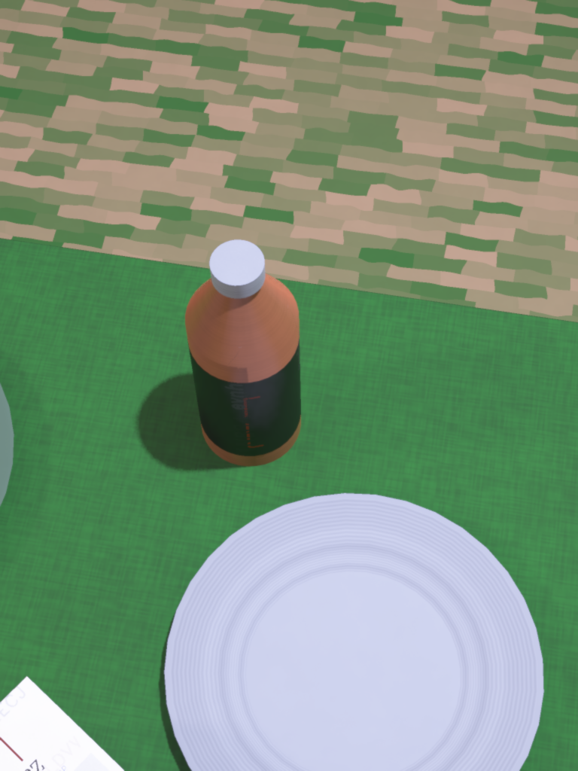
how far away is the bottle seen at (245, 358) from the plate seen at (353, 647)
Round it. Use a full sentence. The distance separating the plate seen at (353, 647) and the bottle seen at (245, 358) is roughly 19 centimeters.
Point (445, 589) or point (299, 193): which one is nearer the camera? Use a full sentence. Looking at point (445, 589) and point (299, 193), what sits nearer the lens is point (445, 589).
Of point (240, 393) and point (186, 358), is the latter farther from the camera? Yes or no? Yes.
Give me the direct distance from point (299, 193) to point (66, 522). Round it. Use a full sentence. From point (299, 193) to point (66, 522) it is 134 centimeters.
